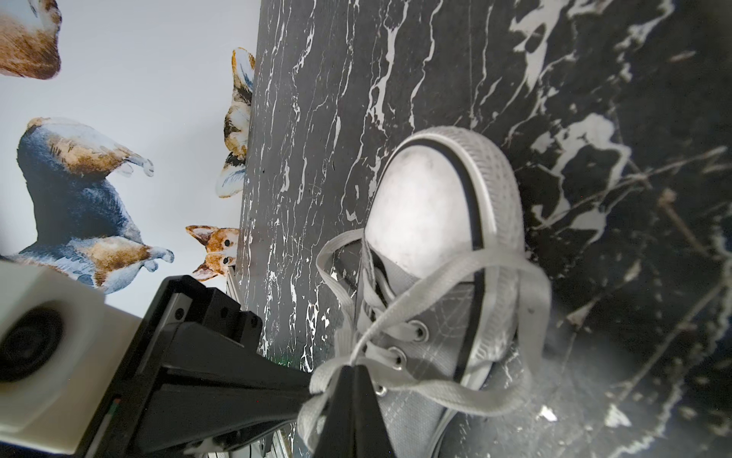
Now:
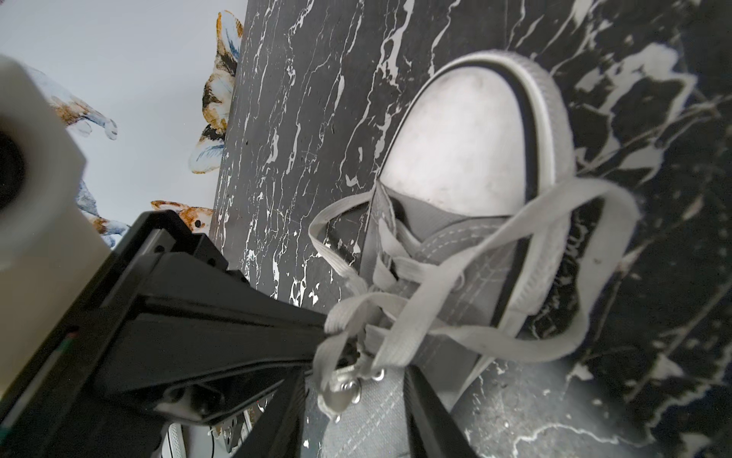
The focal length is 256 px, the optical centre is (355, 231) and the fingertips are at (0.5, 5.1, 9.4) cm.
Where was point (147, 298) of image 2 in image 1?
[168, 369]
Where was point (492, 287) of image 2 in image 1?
[453, 341]
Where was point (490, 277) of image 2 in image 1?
[449, 333]
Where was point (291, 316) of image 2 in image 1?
[283, 378]
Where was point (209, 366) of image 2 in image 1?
[218, 427]
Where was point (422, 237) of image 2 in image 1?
[395, 292]
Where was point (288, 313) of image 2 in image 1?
[280, 376]
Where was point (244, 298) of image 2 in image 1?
[244, 365]
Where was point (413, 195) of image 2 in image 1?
[385, 255]
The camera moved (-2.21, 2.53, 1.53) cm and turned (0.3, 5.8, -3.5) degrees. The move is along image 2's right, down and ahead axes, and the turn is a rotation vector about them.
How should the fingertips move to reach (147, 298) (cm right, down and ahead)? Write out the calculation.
Match in image 1: (168, 369)
Lens distortion: small, but non-square pixels can throw off triangulation
Estimated depth ≈ 9.2 cm
Right of the camera ≈ -7.4 cm
Down from the camera ≈ 2.2 cm
From the fingertips = (right, down, depth) - fingertips = (-7.4, 2.2, 9.2) - (0.5, 5.1, 9.4) = (-7.9, -2.9, -0.2) cm
Between the fingers? no
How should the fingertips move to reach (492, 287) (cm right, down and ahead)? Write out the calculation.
Match in image 1: (453, 341)
Lens distortion: small
Without the rotation = (453, 341) rotated by (-0.3, -5.8, 3.5) degrees = (418, 344)
Shift in x = 418 - 492 = -74 px
Pixels from centre = 418 - 355 = 63 px
Depth = (focal length × move right - pixels from centre × move ahead) / shift = (256 × (-2.21) - 63 × 1.53) / (-74) = (-565.76 - 96.39) / (-74) = -662.15 / (-74) = 8.9 cm
Right of the camera ≈ 4.8 cm
Down from the camera ≈ 1.8 cm
From the fingertips = (right, down, depth) - fingertips = (4.8, 1.8, 8.9) - (0.5, 5.1, 9.4) = (4.3, -3.3, -0.5) cm
Between the fingers? no
